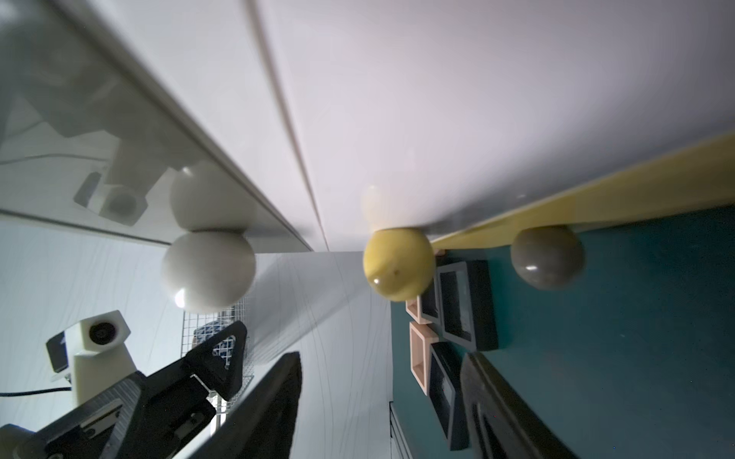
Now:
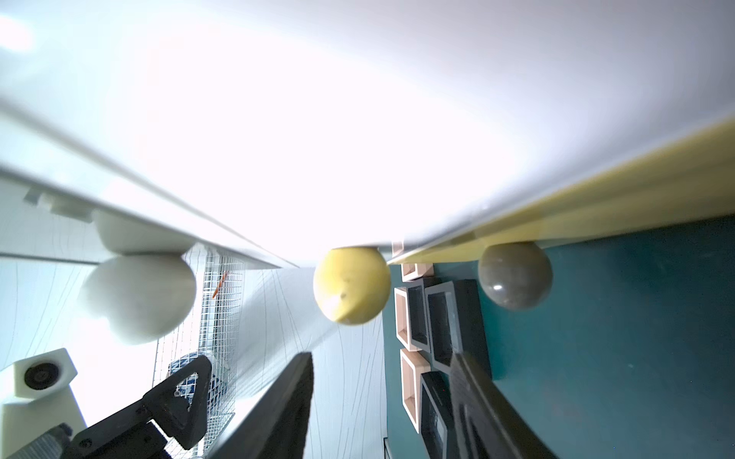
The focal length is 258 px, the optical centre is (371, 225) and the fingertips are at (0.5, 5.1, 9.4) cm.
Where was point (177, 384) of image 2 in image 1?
[214, 345]
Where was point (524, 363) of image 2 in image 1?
[528, 335]
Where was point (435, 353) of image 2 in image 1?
[445, 325]
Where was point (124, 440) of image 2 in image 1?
[172, 390]
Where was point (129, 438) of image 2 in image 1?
[176, 389]
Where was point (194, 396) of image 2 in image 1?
[232, 356]
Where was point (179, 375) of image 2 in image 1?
[217, 337]
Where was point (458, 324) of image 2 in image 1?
[470, 300]
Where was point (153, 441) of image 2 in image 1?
[196, 392]
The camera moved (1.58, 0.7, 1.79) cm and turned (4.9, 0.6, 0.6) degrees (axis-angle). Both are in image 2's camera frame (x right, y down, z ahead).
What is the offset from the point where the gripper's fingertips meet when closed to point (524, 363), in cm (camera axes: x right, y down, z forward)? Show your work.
In image 1: (528, 335)
Lens distortion: small
Without the rotation = (528, 335) rotated by (-4.9, -0.6, -0.6) degrees = (532, 360)
Parallax in x = 532 − 524 = 8 px, too small to triangulate
Estimated depth ≈ 15.1 cm
Right of the camera ≈ 8.9 cm
Down from the camera ≈ 7.6 cm
Offset = (right, down, depth) − fingertips = (8.9, 7.6, 15.1) − (0.5, 5.1, 9.4) = (8.4, 2.5, 5.7) cm
Is that point where the fingertips would close? no
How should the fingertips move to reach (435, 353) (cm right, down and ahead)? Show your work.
In image 1: (445, 325)
Lens distortion: small
Without the rotation = (445, 325) rotated by (-4.9, -0.6, -0.6) degrees = (446, 350)
Parallax in x = 446 − 435 = 11 px
Pixels from centre = 446 − 371 = 75 px
Depth = (focal length × move right − pixels from centre × move ahead) / parallax = (258 × 1.58 − 75 × 1.79) / 11 = (407.64 − 134.25) / 11 = 273.39 / 11 = 24.9 cm
Right of the camera ≈ 6.1 cm
Down from the camera ≈ 11.6 cm
Offset = (right, down, depth) − fingertips = (6.1, 11.6, 24.9) − (0.5, 5.1, 9.4) = (5.6, 6.5, 15.5) cm
Is that point where the fingertips would close? no
